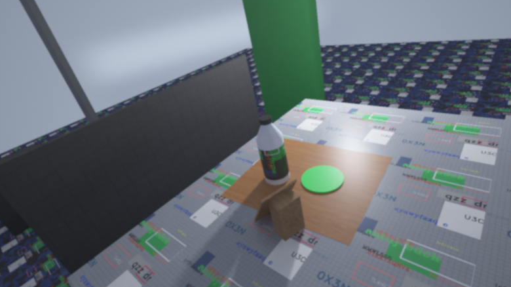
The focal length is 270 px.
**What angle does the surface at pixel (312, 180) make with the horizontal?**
Around 0 degrees

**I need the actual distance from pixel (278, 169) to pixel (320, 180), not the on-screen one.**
Around 106mm

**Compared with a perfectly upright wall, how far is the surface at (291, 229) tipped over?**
Around 0 degrees

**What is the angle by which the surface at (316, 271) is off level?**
Around 0 degrees

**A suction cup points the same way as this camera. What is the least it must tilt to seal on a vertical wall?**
Around 29 degrees

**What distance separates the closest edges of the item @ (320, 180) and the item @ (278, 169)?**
Around 33mm

